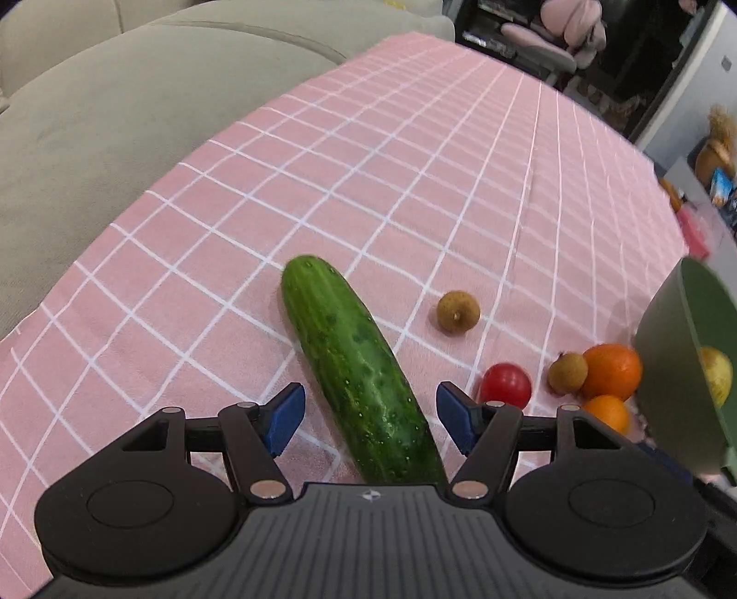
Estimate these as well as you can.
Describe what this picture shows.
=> A black two-fingered gripper is over a pink cloth with a white grid pattern, where a green cucumber lies near several small round red, orange and brown items and a green bowl.
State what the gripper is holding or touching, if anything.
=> The gripper does not appear to be holding anything; its open fingers are on either side of a green cucumber lying on the cloth.
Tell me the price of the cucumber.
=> Can't tell from the photo.
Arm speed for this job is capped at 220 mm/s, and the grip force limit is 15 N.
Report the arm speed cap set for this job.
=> The arm speed is capped at 220 mm/s.
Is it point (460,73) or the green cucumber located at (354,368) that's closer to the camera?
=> the green cucumber located at (354,368)
